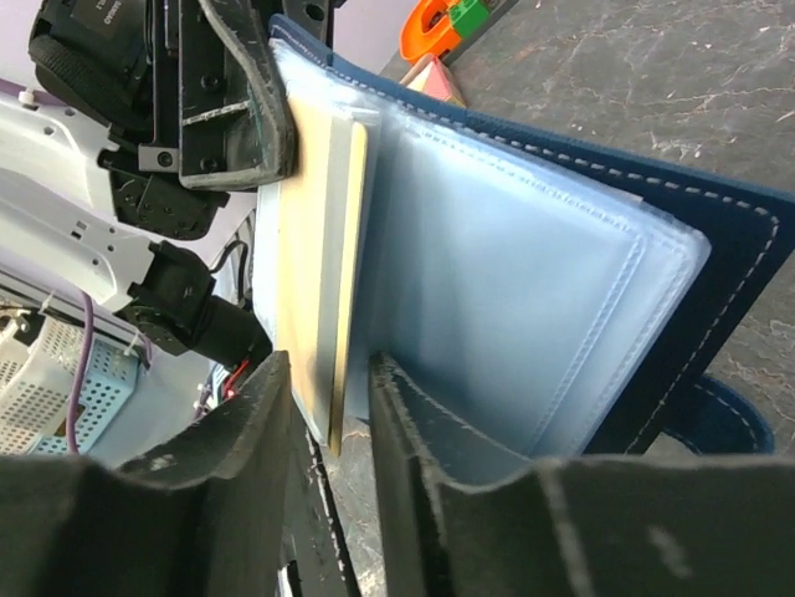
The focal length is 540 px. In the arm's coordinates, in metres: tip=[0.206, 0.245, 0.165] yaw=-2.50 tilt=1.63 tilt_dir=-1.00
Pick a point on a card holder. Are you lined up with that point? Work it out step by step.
Card holder: at (753, 220)
Going straight down, the gripper lands at: (329, 360)
Error right in the picture: about 0.096 m
Error up in the picture: about -0.025 m (as if seen from straight overhead; perspective puts the point's pixel above the landing spot)
Picture right, in the arm's axes = (cos(yaw), sin(yaw)) = (cos(-2.50), sin(-2.50)) = (-0.801, -0.598)
Picture up, in the arm's axes = (-sin(yaw), cos(yaw)) = (0.598, -0.801)
Move = error right * picture right + error up * picture up = 0.096 * (-0.801, -0.598) + (-0.025) * (0.598, -0.801) = (-0.092, -0.037) m
Target = tip + move = (0.206, 0.245) + (-0.092, -0.037) = (0.114, 0.208) m
Distance to move = sqrt((-0.092)^2 + (-0.037)^2) = 0.099 m
Lined up (within 0.02 m)? 0.099 >= 0.02, so no
